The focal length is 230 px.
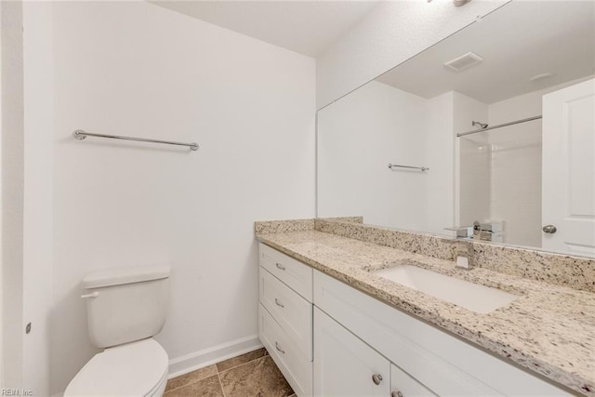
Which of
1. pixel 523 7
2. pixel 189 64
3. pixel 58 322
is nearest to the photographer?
pixel 523 7

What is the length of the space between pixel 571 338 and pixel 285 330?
1127 millimetres

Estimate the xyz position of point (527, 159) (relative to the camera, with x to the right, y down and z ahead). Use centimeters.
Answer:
(86, -15, 87)

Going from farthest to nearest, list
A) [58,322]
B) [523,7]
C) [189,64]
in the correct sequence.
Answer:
[189,64], [58,322], [523,7]

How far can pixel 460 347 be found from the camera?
21.5 inches

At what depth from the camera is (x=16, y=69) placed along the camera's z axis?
2.82 ft

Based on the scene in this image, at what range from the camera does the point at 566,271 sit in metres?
0.75

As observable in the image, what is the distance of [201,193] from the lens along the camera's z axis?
5.13 ft

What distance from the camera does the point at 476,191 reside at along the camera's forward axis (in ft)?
3.39

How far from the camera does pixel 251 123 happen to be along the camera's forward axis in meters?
1.73

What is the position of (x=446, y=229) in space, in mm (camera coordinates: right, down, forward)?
(720, 148, 1126)

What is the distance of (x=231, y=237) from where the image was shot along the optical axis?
166 centimetres

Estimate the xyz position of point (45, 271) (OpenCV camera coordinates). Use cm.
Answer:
(-121, 35, 112)

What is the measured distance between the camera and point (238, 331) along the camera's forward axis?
169cm

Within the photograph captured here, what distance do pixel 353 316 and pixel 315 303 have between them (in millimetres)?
251

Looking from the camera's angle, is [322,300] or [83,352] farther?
[83,352]

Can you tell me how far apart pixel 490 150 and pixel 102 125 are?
1.94 m

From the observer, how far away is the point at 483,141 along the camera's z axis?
0.99m

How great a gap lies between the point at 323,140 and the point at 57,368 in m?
2.16

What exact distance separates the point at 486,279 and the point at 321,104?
1.64 metres

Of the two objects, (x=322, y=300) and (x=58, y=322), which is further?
(x=58, y=322)

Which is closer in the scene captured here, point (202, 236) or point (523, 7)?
point (523, 7)

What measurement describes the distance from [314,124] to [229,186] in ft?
3.03
